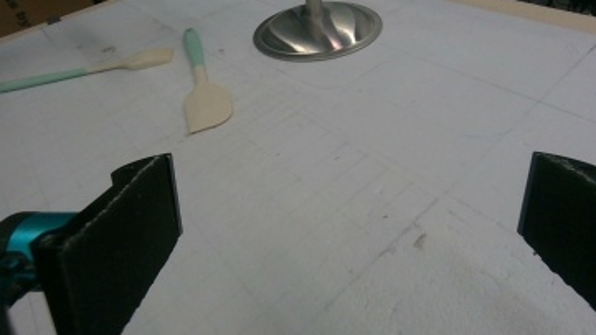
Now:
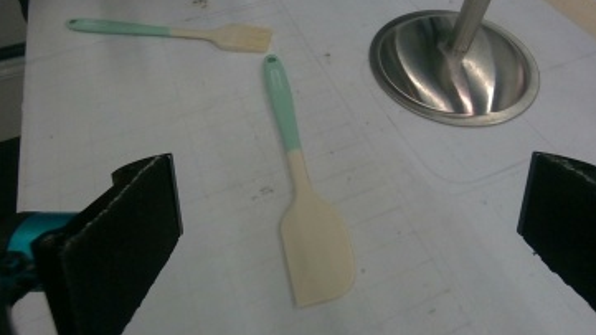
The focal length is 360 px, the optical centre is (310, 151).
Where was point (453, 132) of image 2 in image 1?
[327, 63]
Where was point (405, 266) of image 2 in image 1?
[311, 141]
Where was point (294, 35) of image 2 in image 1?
[192, 47]
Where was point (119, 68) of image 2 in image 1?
[45, 104]
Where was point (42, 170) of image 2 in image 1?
out of view
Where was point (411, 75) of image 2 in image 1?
[289, 41]
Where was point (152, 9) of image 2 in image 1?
[67, 63]
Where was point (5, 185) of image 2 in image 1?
out of view
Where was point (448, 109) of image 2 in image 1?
[322, 51]
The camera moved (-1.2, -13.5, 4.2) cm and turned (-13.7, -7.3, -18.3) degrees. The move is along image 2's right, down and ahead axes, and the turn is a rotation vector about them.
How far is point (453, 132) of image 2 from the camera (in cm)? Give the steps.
Match in image 1: (327, 63)
Lens distortion: small
Corrected for the turn = (327, 63) rotated by (13.7, 7.3, 18.3) degrees = (421, -18)
Shift in y = -18 - 132 = -150 px
Pixels from centre = -18 - 151 = -169 px
Depth = (focal length * move down - pixels from centre * move ahead) / shift = (360 * (-13.5) - (-169) * 4.2) / (-150) = (-4860 - (-709.8)) / (-150) = -4150.2 / (-150) = 27.7 cm
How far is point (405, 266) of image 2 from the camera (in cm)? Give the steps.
Match in image 1: (311, 141)
Lens distortion: small
Corrected for the turn = (311, 141) rotated by (13.7, 7.3, 18.3) degrees = (375, 62)
Shift in y = 62 - 266 = -204 px
Pixels from centre = 62 - 151 = -89 px
Depth = (focal length * move down - pixels from centre * move ahead) / shift = (360 * (-13.5) - (-89) * 4.2) / (-204) = (-4860 - (-373.8)) / (-204) = -4486.2 / (-204) = 22.0 cm
